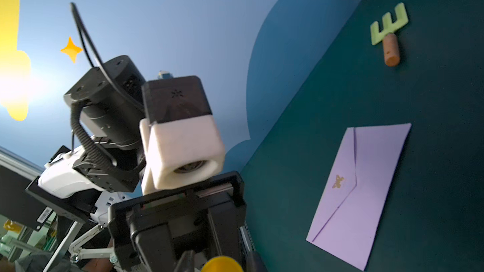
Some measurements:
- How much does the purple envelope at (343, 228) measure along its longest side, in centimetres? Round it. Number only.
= 22
